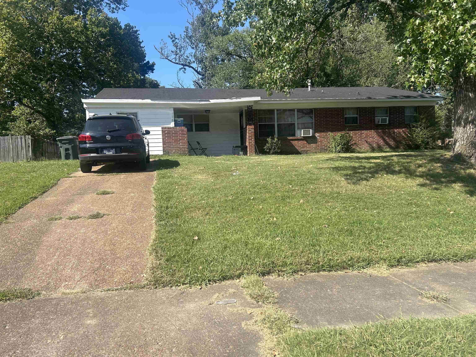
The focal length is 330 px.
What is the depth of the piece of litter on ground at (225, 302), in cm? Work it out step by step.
Edge pixels: (215, 303), (236, 300)
Real span ≈ 21.2 cm
Span in pixels = sqrt((236 - 215)^2 + (303 - 300)^2) = 21 px
Depth = focal length * real span / span in pixels = 330 * 21.2 / 21 = 333.1 cm
